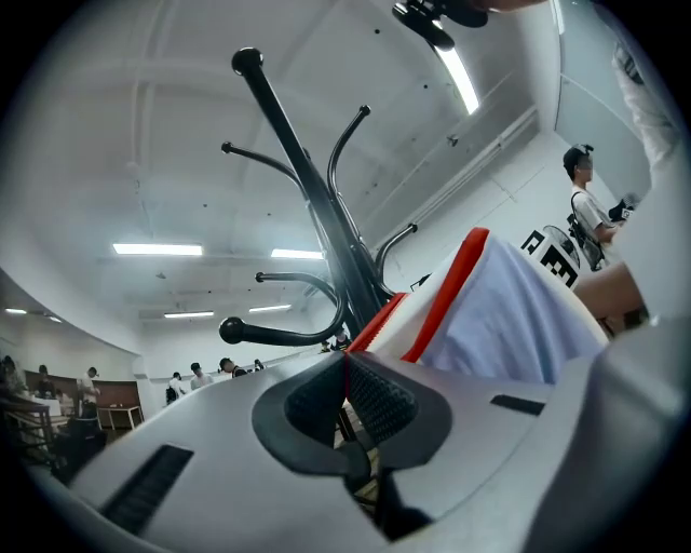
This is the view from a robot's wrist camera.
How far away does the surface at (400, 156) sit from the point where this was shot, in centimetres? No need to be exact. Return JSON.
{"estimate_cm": 252}
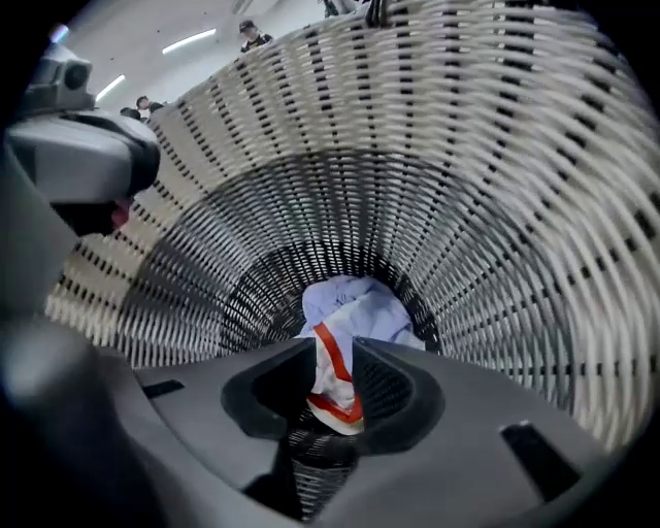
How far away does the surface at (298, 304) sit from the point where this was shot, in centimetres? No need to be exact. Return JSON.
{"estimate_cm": 36}
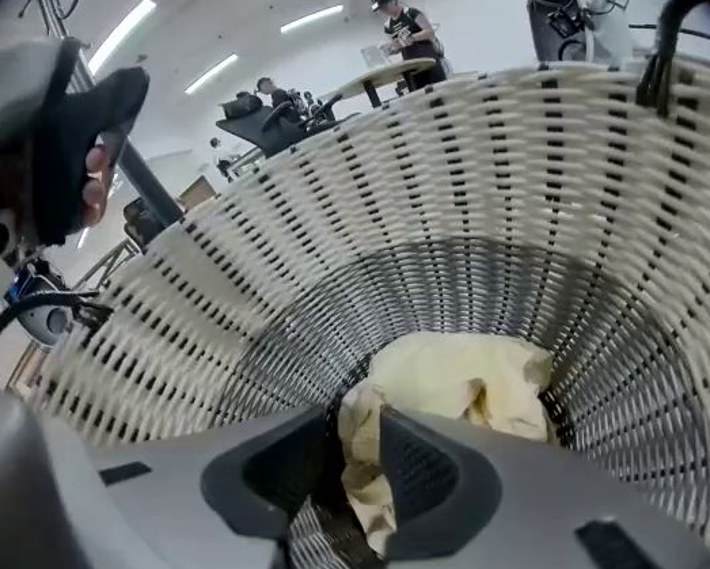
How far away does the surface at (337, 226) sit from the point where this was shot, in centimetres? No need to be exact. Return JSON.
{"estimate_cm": 21}
